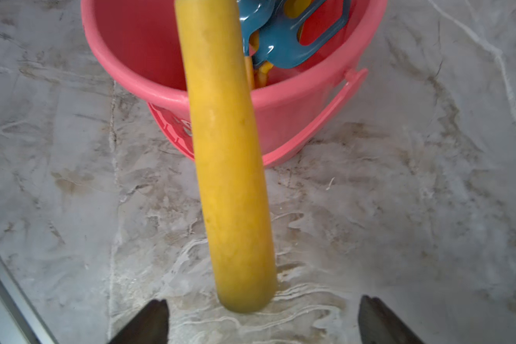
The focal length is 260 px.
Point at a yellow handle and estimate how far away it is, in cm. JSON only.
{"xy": [223, 120], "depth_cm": 7.5}
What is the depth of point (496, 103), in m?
0.327
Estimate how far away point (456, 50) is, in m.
0.356
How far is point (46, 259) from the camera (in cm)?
29.9
